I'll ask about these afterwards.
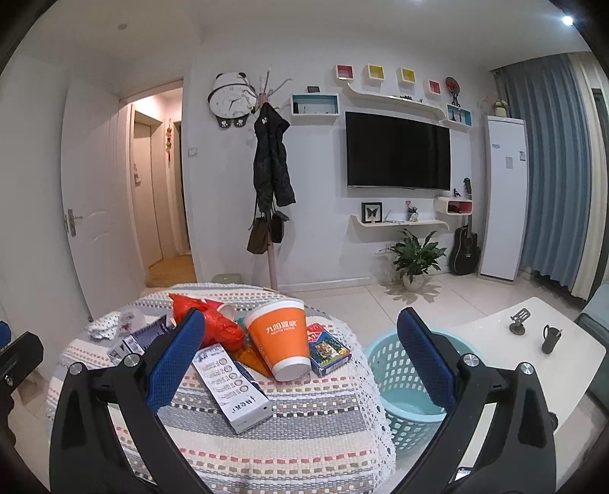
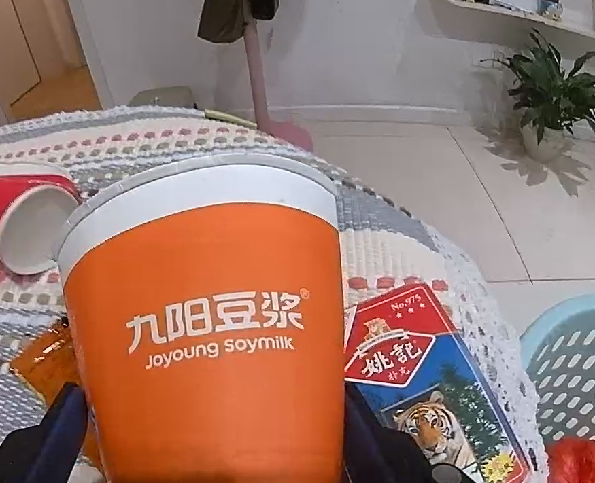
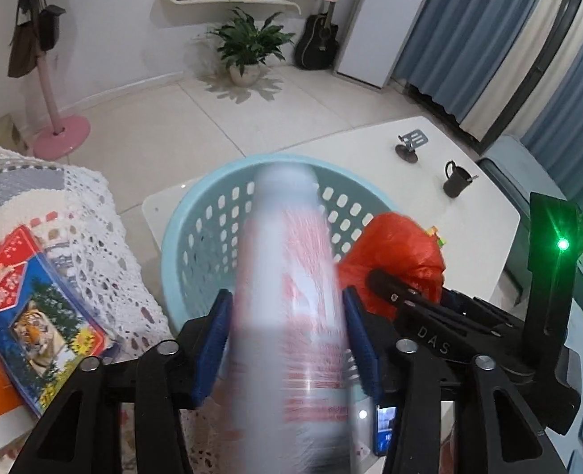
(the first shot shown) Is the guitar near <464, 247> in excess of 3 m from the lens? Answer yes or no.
No.
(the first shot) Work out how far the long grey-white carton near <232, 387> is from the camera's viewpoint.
Around 0.25 m.
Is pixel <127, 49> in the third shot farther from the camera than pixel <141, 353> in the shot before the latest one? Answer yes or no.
Yes.
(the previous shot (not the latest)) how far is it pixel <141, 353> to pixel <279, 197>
Around 0.05 m.
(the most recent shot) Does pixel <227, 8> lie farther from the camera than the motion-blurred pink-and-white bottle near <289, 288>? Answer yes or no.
Yes.
